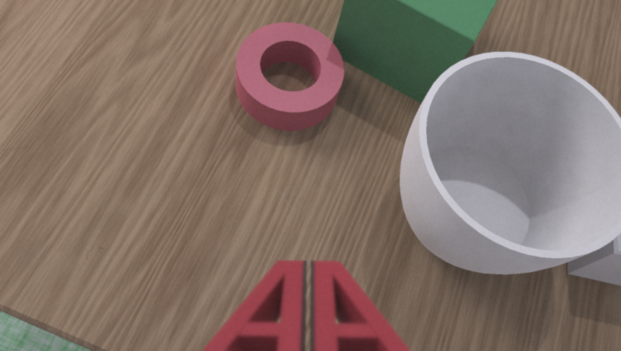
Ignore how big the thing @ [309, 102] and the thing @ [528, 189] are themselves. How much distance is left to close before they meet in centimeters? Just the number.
4.5

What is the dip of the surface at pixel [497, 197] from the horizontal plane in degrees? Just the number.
0

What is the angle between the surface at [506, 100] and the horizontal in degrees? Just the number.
81

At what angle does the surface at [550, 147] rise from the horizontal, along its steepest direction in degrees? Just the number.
77

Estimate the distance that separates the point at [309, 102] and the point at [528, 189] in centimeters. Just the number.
12.2

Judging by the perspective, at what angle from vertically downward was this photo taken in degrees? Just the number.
26

